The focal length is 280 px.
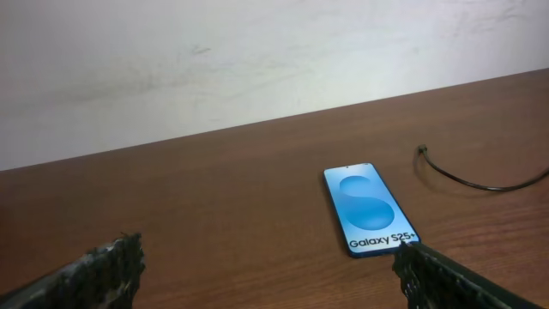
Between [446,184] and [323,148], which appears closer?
[446,184]

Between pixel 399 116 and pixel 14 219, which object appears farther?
pixel 399 116

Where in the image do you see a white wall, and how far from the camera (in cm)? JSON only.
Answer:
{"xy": [256, 51], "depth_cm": 55.8}

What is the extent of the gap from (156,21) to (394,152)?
18.87 inches

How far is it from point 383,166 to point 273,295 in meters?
0.25

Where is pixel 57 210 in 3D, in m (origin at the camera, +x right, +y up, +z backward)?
(-0.348, -0.089, -0.442)

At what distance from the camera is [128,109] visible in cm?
57.6

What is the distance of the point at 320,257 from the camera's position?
29.5 centimetres

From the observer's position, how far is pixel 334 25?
552 millimetres

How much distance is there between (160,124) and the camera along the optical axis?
60.1cm

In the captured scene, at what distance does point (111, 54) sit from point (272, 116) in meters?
0.34

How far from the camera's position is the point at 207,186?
0.44 metres

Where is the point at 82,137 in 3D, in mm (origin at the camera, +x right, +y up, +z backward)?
(-412, 37, -592)

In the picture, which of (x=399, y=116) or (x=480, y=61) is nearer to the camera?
(x=399, y=116)

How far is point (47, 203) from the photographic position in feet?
1.52

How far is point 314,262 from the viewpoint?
0.956 ft

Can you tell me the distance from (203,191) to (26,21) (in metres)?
0.44

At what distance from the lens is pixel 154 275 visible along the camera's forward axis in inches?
12.03
